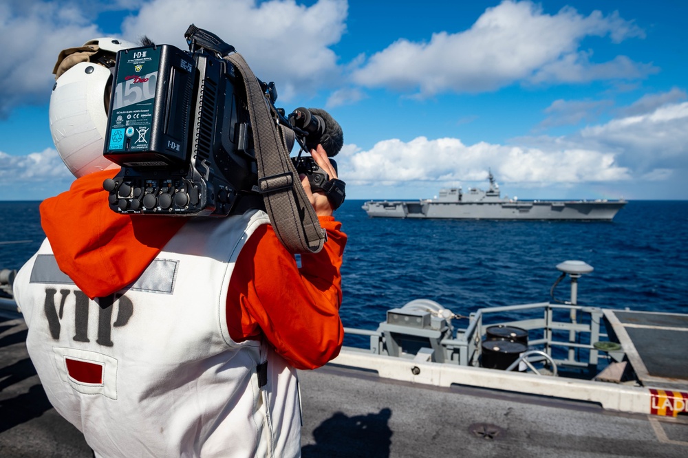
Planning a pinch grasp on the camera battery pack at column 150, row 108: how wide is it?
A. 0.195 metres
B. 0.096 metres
B.
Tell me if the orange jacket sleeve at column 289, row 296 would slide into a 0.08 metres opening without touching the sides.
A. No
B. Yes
A.
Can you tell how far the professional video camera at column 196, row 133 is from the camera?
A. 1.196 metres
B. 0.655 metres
B.
